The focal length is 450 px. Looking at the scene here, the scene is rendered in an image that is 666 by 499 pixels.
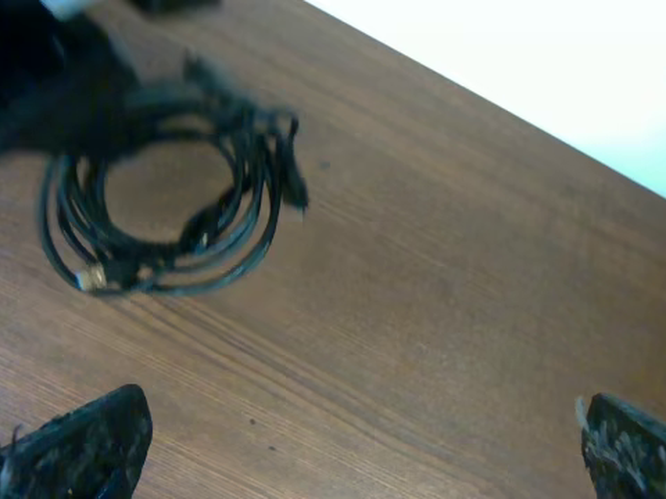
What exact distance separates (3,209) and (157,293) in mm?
144

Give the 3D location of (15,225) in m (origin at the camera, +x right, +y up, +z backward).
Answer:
(-0.260, 0.020, -0.392)

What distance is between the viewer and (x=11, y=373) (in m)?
0.352

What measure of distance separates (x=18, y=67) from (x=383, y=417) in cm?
33.8

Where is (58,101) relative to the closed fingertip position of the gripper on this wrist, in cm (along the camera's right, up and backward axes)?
(-11.0, 9.0, -8.3)

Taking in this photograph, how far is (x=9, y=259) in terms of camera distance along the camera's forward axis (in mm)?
381

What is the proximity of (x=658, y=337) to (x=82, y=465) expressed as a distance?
56.4cm

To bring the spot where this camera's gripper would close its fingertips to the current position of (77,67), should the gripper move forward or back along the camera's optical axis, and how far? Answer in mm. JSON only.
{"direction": "forward", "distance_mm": 86}

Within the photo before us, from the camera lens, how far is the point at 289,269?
16.52 inches

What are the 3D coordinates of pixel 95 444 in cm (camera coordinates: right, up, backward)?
(-4.0, -3.3, -7.9)

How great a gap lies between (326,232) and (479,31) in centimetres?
28.5

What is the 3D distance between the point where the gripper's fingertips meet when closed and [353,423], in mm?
306

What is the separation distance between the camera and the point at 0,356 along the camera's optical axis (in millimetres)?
354

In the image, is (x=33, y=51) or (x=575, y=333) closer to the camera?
(x=33, y=51)

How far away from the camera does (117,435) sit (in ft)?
0.281

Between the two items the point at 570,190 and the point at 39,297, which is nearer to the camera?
the point at 39,297

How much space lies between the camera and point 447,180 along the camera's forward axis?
1.614 ft

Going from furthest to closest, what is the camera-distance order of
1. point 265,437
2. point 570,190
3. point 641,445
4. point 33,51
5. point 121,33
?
point 570,190
point 121,33
point 265,437
point 33,51
point 641,445

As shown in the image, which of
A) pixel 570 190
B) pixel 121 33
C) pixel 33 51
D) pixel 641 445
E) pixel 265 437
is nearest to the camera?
pixel 641 445

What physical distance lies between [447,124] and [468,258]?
0.171 metres

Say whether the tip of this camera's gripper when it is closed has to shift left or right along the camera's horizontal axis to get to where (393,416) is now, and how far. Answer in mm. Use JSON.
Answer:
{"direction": "right", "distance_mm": 45}

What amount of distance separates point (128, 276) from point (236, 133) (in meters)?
0.110

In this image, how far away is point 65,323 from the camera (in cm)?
37.0

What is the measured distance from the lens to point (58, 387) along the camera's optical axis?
1.158ft

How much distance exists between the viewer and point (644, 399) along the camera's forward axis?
435mm

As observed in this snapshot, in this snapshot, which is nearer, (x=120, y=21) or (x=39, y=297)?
(x=39, y=297)

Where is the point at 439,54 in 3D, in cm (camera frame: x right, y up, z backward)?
(12.9, 23.6, -53.3)
